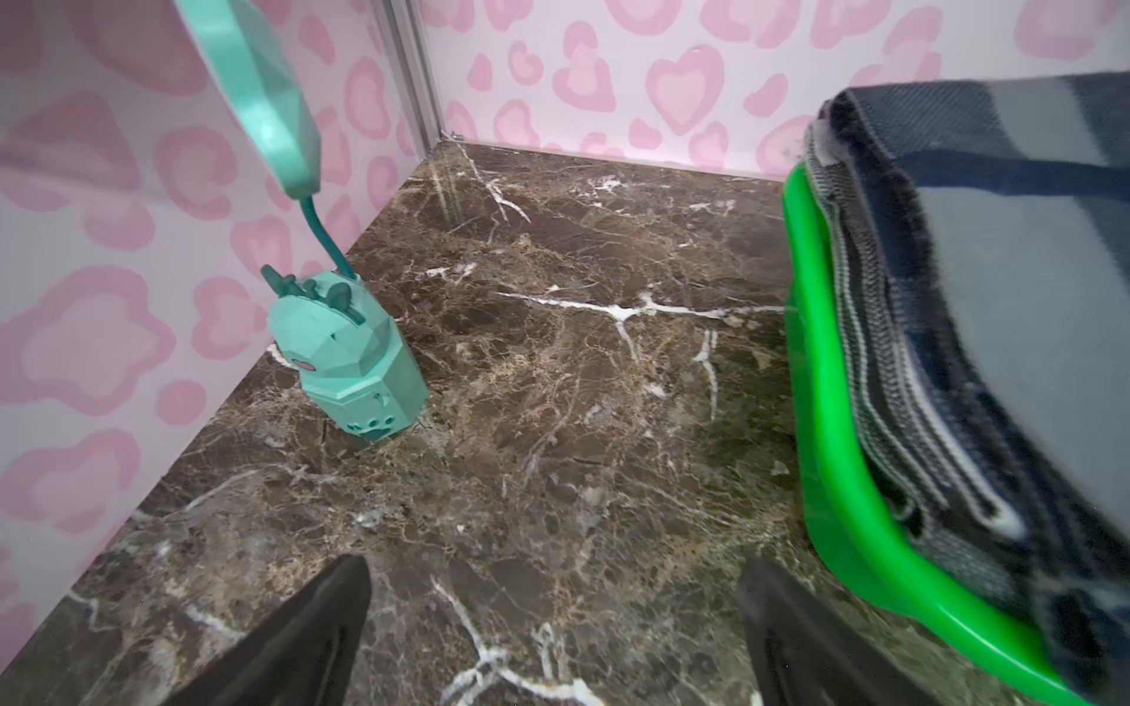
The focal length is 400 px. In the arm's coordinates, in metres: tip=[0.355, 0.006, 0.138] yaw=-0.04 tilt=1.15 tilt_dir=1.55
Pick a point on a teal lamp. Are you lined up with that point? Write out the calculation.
Teal lamp: at (342, 366)
Where the gripper would land, going straight down: (565, 634)
Offset right in the image ≈ -0.111 m
Offset up in the image ≈ 0.103 m
Image right, in the arm's axes = (cos(yaw), sin(yaw)) = (cos(-0.04), sin(-0.04)) = (0.999, -0.040)
Image up, in the arm's axes = (-sin(yaw), cos(yaw)) = (0.040, 0.999)
Move = offset right · image right + offset up · image up = -0.111 · (0.999, -0.040) + 0.103 · (0.040, 0.999) = (-0.107, 0.107) m
Target = tip + move = (0.355, 0.006) + (-0.107, 0.107) = (0.248, 0.113) m
Length of the move = √((-0.107)² + 0.107²) = 0.151 m
Lined up (within 0.02 m)? 0.151 ≥ 0.02, so no
